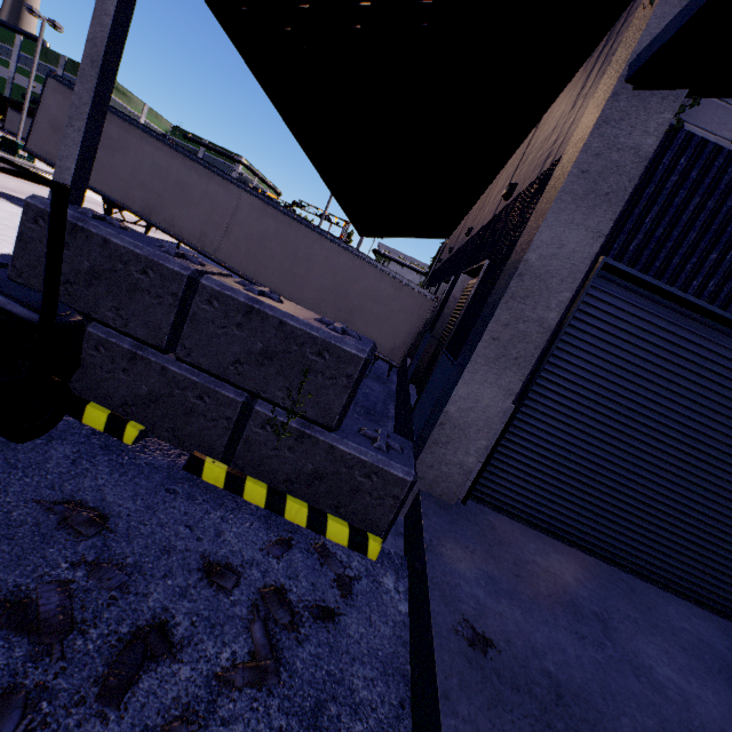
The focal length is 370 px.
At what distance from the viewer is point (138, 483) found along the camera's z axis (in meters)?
3.35

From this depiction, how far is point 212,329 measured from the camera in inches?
151

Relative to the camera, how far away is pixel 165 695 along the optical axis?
202 cm

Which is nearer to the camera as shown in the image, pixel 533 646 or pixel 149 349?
pixel 533 646

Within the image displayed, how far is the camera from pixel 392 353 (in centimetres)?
1291

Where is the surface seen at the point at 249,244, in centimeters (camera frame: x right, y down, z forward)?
(-403, -423, 1271)

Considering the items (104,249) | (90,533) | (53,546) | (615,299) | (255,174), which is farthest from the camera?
(255,174)

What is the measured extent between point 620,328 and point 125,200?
15245 mm

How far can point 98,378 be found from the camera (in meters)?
4.04

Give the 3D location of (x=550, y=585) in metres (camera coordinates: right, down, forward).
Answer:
(2.02, 2.39, 4.00)

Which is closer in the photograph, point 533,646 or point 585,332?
point 533,646

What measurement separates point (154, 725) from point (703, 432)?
6.17 meters

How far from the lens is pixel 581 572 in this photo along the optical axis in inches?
180

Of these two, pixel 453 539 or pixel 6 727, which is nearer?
pixel 6 727

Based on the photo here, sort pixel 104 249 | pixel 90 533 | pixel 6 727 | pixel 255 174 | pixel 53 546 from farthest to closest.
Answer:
pixel 255 174
pixel 104 249
pixel 90 533
pixel 53 546
pixel 6 727

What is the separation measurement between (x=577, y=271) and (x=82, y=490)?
529 centimetres

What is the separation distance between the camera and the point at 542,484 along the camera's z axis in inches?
197

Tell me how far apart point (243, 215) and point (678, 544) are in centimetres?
1368

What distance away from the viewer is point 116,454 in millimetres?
3559

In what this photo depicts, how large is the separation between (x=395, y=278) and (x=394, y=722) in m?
11.4

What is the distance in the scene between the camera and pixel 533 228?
4.34 m

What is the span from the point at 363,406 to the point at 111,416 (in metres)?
7.75

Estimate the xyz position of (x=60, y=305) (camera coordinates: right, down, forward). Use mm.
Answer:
(-2731, -536, 3268)
